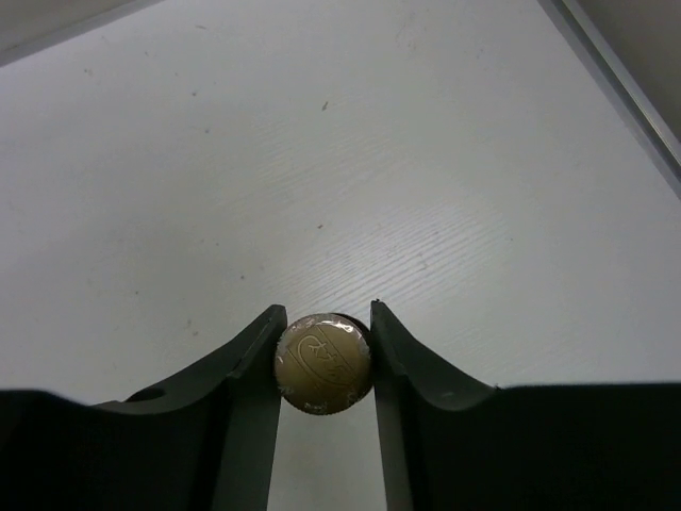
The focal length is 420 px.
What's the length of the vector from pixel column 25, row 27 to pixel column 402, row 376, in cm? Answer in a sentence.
A straight line from pixel column 25, row 27 to pixel column 402, row 376 would be 39.4 cm long.
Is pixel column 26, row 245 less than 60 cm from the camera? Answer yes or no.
yes
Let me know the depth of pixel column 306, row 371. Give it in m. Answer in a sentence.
Along the camera's viewing axis, pixel column 306, row 371 is 0.114 m out.
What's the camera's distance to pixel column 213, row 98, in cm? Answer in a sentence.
Seen from the camera, pixel column 213, row 98 lies at a depth of 30.3 cm.
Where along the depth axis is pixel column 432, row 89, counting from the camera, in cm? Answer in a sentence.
Pixel column 432, row 89 has a depth from the camera of 30.4 cm.
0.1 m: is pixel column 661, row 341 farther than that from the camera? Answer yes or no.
yes
